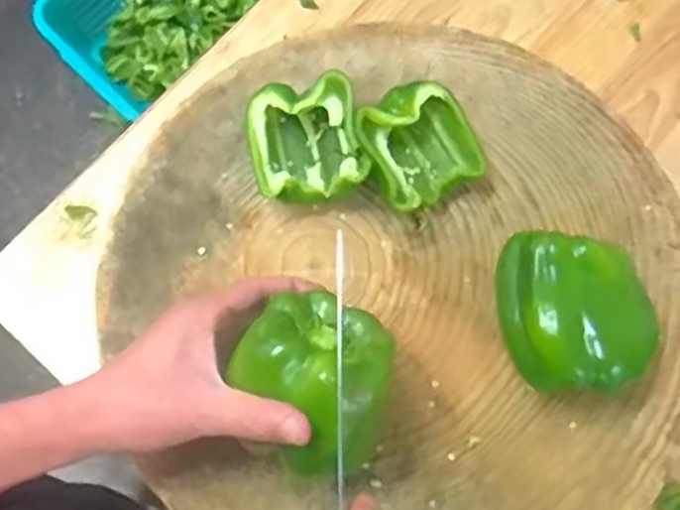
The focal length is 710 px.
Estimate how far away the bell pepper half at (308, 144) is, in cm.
49.9
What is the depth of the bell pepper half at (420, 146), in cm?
49.9
